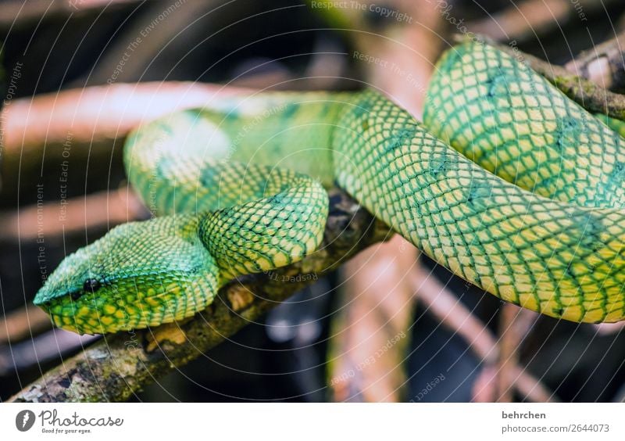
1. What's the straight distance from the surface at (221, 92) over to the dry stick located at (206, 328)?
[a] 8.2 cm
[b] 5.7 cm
[b] 5.7 cm
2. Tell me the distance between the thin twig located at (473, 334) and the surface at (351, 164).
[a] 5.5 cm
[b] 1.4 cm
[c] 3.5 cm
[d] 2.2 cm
[a] 5.5 cm
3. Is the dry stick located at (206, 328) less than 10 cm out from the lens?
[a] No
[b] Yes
[a] No
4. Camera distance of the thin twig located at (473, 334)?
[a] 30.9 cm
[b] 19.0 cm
[b] 19.0 cm
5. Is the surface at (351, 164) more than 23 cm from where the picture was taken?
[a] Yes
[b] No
[b] No
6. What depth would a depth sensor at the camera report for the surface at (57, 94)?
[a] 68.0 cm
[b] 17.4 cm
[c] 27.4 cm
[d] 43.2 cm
[b] 17.4 cm
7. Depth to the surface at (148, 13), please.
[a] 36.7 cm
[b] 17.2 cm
[b] 17.2 cm
